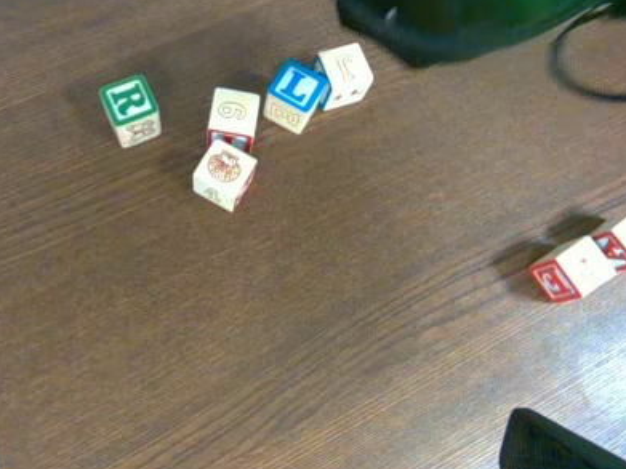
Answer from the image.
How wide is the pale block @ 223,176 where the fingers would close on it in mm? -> 34
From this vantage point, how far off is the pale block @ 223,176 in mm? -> 322
